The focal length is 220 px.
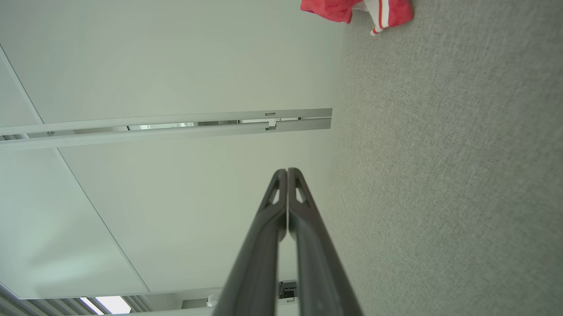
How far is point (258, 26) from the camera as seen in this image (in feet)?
2.011

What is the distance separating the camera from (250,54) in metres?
0.650

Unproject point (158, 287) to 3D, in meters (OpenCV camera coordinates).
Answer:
(-0.707, 0.743, 1.236)

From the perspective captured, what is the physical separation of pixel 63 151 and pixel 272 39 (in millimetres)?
832

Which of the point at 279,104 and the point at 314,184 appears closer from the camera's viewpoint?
the point at 279,104

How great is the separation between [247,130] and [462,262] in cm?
69.3

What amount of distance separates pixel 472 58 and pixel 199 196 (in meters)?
0.930

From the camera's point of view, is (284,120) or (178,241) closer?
(284,120)

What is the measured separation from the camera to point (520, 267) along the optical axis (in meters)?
0.117

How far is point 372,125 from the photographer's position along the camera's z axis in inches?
10.38

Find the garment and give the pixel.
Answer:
(357, 4)

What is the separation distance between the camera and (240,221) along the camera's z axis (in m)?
1.006

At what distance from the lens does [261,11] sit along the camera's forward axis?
594mm

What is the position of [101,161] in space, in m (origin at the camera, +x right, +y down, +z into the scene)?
(-0.667, 0.012, 0.790)

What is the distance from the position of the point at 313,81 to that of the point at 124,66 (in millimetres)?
576

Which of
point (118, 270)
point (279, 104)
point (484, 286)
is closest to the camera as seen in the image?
point (484, 286)

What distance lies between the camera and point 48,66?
609 mm

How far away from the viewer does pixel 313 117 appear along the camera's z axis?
2.548 ft
